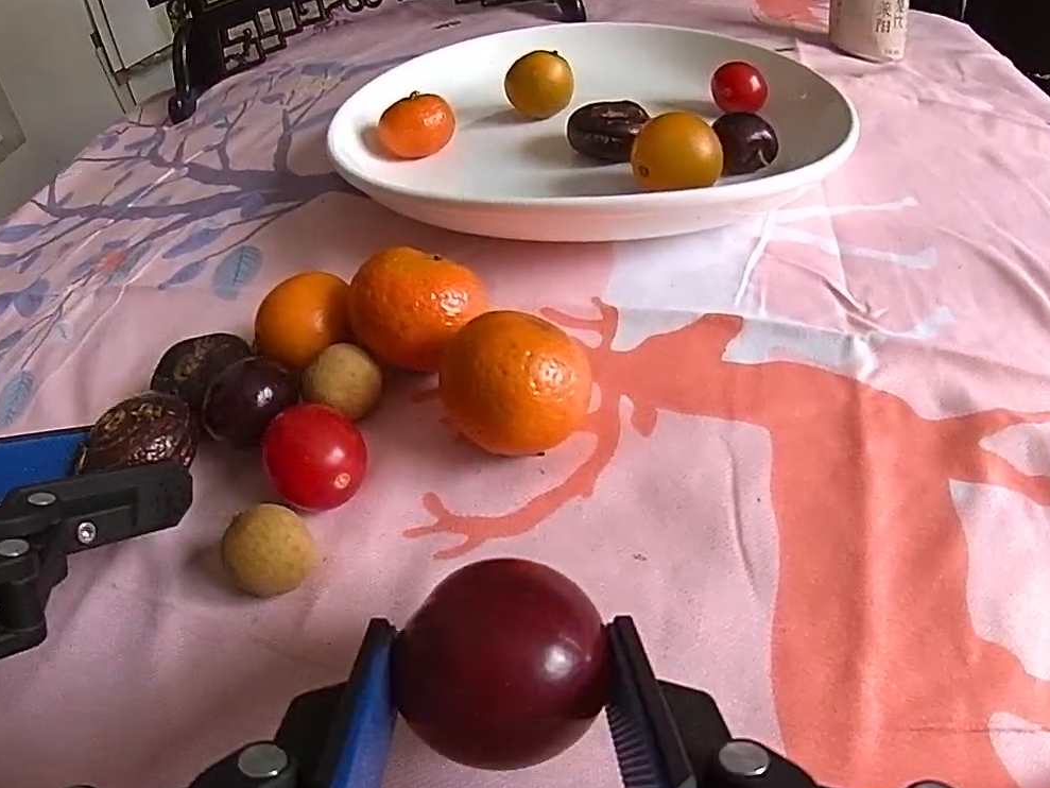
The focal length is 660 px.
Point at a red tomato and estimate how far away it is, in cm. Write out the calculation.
Position in the image: (311, 446)
Endpoints: (273, 483), (356, 428)
Span in pixels = √((356 − 273)² + (483 − 428)²) = 100 px
Real span ≈ 2.8 cm
Distance = focal length × real span ÷ span in pixels = 660 × 2.8 ÷ 100 = 18.5 cm
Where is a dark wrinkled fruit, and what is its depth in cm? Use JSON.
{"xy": [600, 130], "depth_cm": 26.1}
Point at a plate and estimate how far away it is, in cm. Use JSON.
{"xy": [512, 177], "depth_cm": 27.6}
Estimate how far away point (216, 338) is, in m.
0.212
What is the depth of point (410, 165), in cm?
29.5
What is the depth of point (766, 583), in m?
0.149
